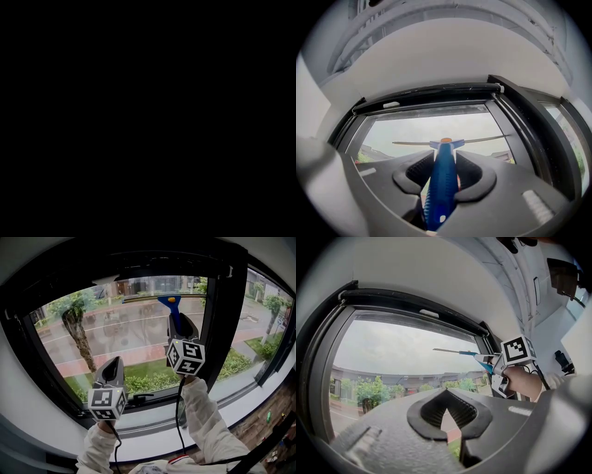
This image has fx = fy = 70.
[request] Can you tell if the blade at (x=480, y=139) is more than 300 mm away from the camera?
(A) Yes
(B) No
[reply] (B) No
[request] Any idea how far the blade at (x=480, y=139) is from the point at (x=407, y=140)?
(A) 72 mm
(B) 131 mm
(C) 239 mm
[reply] (C) 239 mm
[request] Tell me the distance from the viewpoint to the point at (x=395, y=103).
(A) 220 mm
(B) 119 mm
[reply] (A) 220 mm
